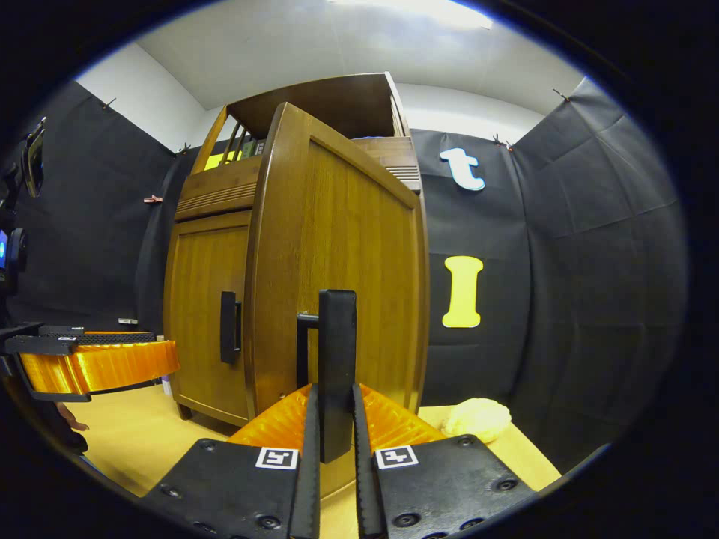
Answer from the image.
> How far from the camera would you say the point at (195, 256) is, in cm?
41.6 cm
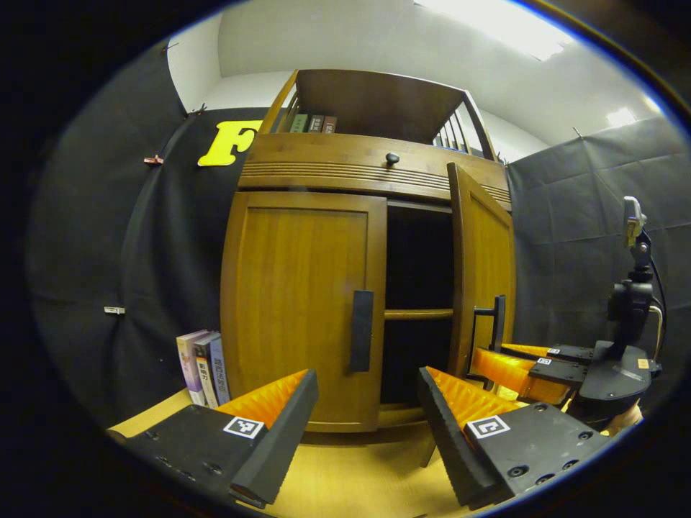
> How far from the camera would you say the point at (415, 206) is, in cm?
41.0 cm
